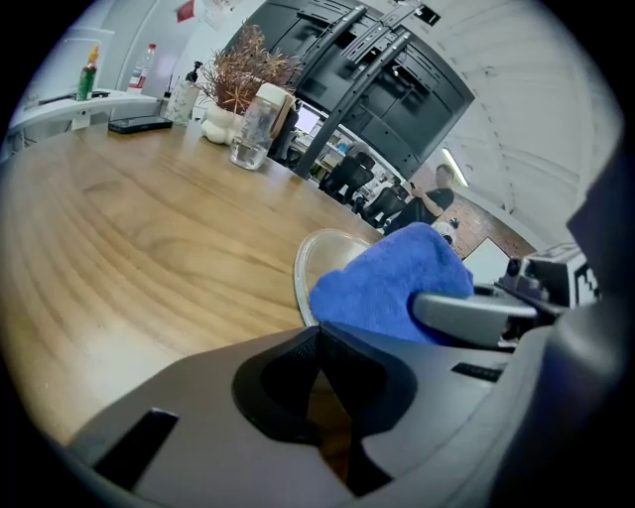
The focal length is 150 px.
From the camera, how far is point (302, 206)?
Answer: 10.9 inches
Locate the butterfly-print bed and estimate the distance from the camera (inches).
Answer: Butterfly-print bed not visible
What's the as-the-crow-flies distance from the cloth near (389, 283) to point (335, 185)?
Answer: 88.0 inches
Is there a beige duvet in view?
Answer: No
